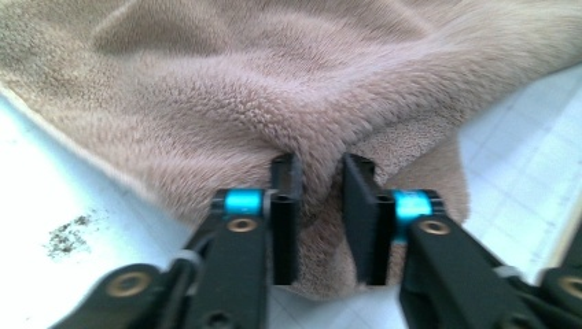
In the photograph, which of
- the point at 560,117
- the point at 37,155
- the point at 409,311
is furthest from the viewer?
the point at 560,117

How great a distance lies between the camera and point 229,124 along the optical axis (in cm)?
12.6

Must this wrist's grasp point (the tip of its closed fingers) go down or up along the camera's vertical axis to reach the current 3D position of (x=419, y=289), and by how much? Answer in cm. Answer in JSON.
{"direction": "down", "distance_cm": 2.2}

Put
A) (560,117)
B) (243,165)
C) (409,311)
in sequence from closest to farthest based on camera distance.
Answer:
(409,311)
(243,165)
(560,117)

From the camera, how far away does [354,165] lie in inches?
3.93

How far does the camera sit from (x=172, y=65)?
0.545 feet

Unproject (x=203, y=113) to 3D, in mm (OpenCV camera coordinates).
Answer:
(-39, -23, 132)

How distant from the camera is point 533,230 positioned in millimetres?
145

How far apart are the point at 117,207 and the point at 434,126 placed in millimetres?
158

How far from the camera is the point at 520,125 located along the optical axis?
0.179 metres

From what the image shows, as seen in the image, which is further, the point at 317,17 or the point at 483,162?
the point at 317,17

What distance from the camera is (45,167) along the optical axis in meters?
0.156

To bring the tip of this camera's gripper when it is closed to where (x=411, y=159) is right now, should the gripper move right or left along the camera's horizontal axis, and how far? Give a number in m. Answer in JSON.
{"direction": "right", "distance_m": 0.044}

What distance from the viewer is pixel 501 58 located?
150mm

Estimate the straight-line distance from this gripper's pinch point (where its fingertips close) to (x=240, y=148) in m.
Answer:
0.035

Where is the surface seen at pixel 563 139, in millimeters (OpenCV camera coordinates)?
(160, -15, 174)

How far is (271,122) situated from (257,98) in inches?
0.64

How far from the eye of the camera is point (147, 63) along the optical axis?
0.557 ft

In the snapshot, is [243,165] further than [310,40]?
No

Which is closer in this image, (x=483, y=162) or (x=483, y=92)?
(x=483, y=92)

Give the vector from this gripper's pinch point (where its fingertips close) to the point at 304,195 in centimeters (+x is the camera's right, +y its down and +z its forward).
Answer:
(-0.5, 0.4, -0.4)

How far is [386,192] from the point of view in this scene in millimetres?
82

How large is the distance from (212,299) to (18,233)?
0.475 ft

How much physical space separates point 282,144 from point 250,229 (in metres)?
0.053

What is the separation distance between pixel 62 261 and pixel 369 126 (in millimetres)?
148

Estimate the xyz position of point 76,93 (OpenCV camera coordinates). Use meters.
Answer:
(-0.120, -0.040, 0.165)

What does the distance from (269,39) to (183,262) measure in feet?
0.502
